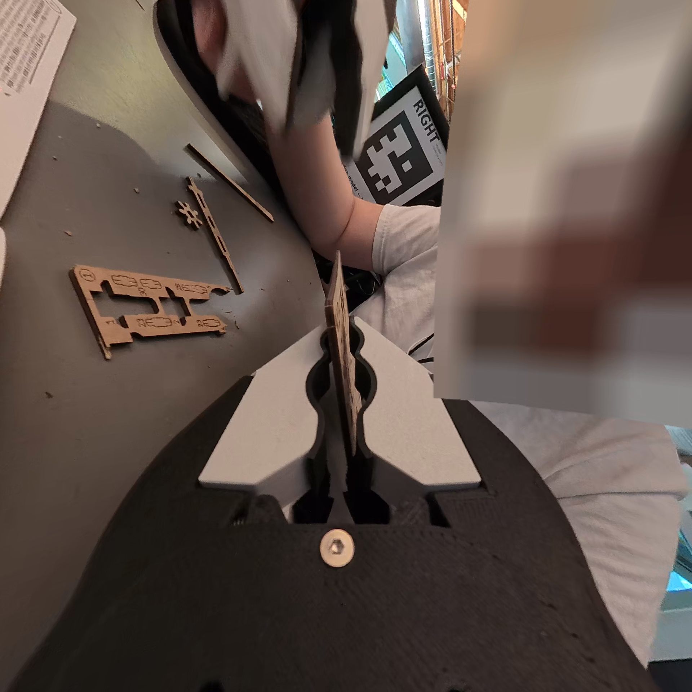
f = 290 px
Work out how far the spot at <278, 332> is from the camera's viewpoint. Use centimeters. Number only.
22.1
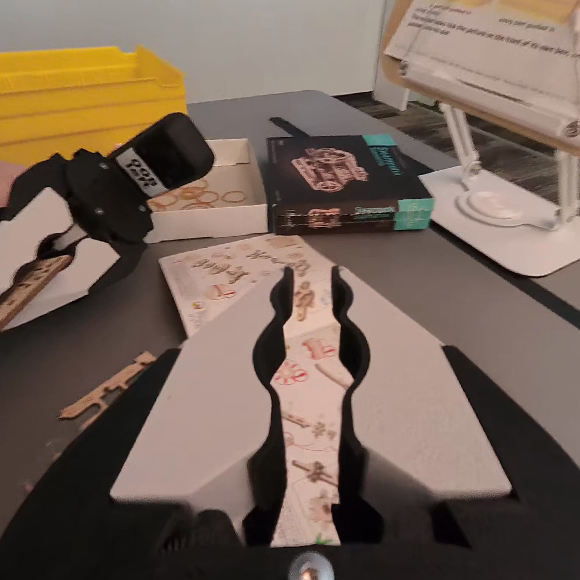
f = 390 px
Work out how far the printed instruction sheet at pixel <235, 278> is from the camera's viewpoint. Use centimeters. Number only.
34.4
